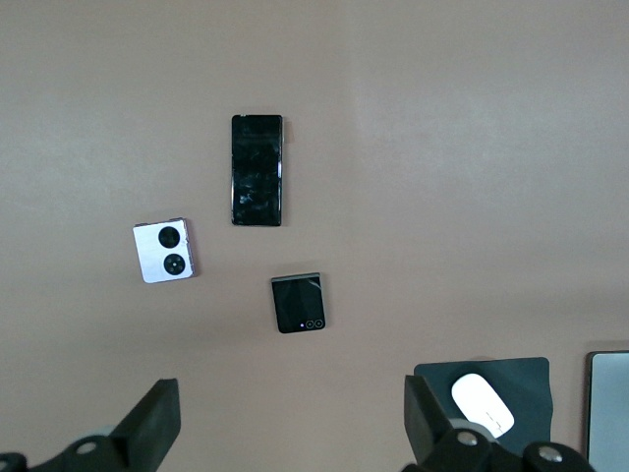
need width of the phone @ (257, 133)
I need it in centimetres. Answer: Around 7.1 cm across.
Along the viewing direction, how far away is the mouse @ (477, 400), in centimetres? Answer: About 56.2 cm from the camera.
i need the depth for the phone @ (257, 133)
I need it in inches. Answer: I'd say 21.2 in.
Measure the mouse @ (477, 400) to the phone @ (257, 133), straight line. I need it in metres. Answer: About 0.507 m.
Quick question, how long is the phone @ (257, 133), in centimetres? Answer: It's 15.6 cm long.
